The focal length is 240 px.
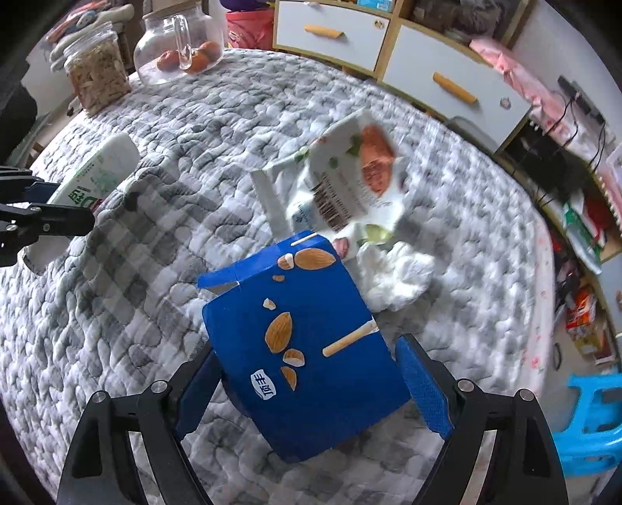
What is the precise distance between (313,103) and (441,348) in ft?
0.776

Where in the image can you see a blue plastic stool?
[595, 420]

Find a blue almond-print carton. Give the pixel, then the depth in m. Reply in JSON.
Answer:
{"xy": [303, 350], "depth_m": 0.096}

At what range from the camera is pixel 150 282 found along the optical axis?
4.71 inches

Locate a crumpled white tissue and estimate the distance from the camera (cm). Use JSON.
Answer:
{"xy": [397, 272], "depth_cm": 12.1}

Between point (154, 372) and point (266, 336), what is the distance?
0.239 ft

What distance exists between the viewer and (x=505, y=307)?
139 millimetres

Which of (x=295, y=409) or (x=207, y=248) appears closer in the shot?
(x=295, y=409)

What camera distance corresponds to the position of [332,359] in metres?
0.095

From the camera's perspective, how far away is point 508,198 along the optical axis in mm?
185

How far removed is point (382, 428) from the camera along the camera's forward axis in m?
0.105

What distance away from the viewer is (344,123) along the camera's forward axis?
4.70 inches

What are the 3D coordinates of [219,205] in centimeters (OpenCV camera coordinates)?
(-6.0, -4.4, 14.2)

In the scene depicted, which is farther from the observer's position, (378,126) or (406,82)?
(406,82)

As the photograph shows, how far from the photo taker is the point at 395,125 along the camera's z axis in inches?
7.71

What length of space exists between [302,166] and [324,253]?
2.16 inches

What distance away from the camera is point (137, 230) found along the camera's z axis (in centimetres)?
12.9

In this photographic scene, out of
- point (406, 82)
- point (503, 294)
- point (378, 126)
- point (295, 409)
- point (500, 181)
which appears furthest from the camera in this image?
point (406, 82)

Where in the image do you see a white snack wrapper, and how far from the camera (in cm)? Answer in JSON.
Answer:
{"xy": [350, 183], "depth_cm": 13.1}

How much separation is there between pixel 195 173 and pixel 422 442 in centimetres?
23.2

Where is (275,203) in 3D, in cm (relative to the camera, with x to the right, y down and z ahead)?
(-2.1, -4.0, 13.3)
